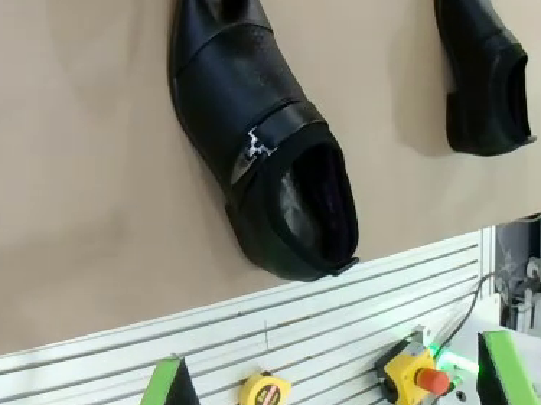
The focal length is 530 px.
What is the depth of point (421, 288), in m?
0.850
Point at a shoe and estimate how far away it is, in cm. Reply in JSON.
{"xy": [270, 150], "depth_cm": 36.7}
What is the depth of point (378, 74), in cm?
54.8
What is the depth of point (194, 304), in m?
0.431
